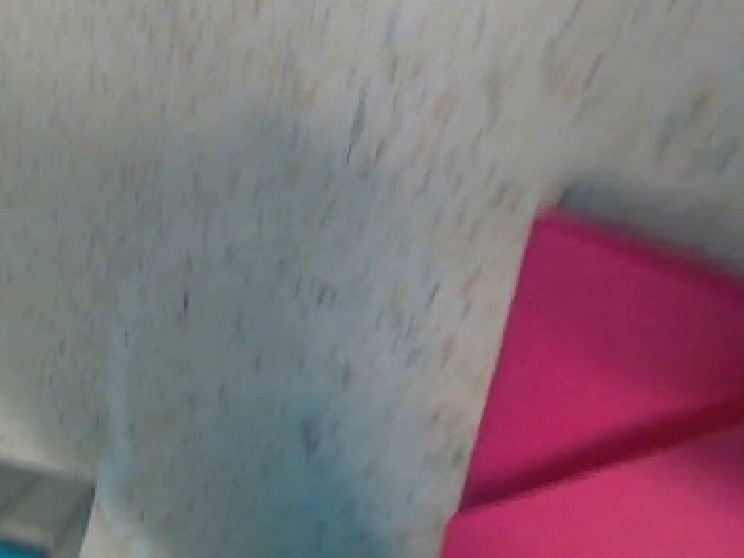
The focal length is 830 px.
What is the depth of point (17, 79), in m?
0.317
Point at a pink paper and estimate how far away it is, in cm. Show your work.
Position in the image: (635, 351)
Opposite edges: (628, 239), (689, 435)
Size in the image = sqrt((689 - 628)^2 + (435 - 239)^2) = 205 px
Real size ≈ 3.0 cm
Distance from the camera = focal length * real size / size in the image = 830 * 3.0 / 205 = 12.1 cm
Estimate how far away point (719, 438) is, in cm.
11.7
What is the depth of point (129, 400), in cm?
26.9
